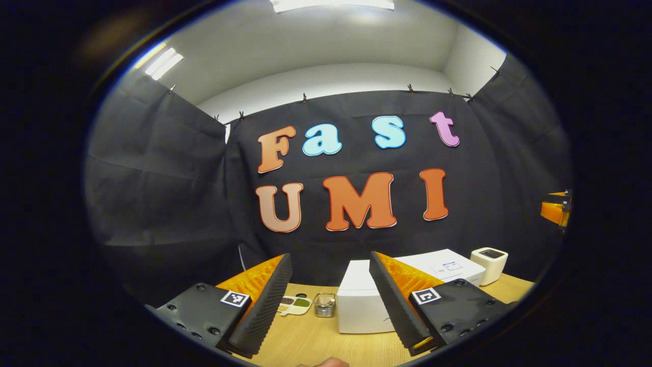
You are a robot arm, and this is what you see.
deeper object, the spot at pixel <292, 85> vs the closed microwave at <367, 306>: The spot at pixel <292, 85>
the spot at pixel <315, 108> depth (from camera): 1.021 metres
the spot at pixel <214, 254> depth (from camera): 0.683 metres
estimated depth of the spot at pixel <223, 223>: 0.832 metres
